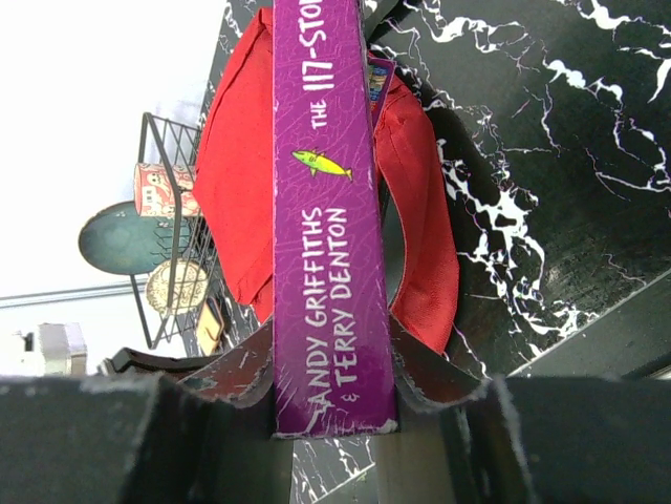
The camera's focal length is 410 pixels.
From where this photo was taken, how far away is the bag located at 236,156?
48.6 centimeters
From where this photo was taken, how far away is the surface at 621,348?
25.1 centimeters
From where this photo was taken, how far away is the surface at 67,284?
101.1 centimeters
From where this photo was taken, how far away is the surface at 299,192?
8.5 centimeters
From where this photo was taken, how far away is the surface at 341,354?
7.6 centimeters
